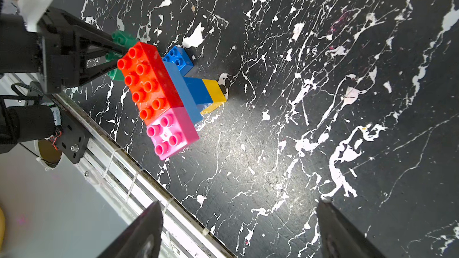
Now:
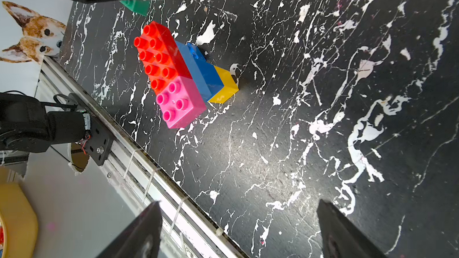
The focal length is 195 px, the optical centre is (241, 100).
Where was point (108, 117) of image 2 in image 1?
[82, 112]
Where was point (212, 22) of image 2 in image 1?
[201, 25]
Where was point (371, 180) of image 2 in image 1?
[346, 195]
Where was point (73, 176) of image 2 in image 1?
[43, 172]
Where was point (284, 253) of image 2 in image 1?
[266, 252]
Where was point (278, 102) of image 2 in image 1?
[267, 117]
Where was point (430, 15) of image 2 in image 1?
[413, 53]
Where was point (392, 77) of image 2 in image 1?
[373, 107]
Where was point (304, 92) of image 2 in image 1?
[293, 111]
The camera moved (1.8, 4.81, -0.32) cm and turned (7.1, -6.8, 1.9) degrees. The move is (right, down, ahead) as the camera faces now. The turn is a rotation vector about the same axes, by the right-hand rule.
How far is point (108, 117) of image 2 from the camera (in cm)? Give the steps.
Same point in image 1: (82, 112)
Lens distortion: small
Corrected for the turn = (82, 112) rotated by (-7.1, 6.8, -1.9) degrees = (116, 139)
Disparity in y = 139 - 117 = 22 px
Pixels from centre = 139 - 100 = 39 px
Depth = (focal length × move down - pixels from centre × move ahead) / disparity = (195 × 4.81 - 39 × (-0.32)) / 22 = (937.95 - (-12.48)) / 22 = 950.43 / 22 = 43.2 cm
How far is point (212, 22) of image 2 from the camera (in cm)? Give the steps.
Same point in image 1: (201, 25)
Lens distortion: small, but non-square pixels can throw off triangulation
Depth by eye ≈ 30.3 cm
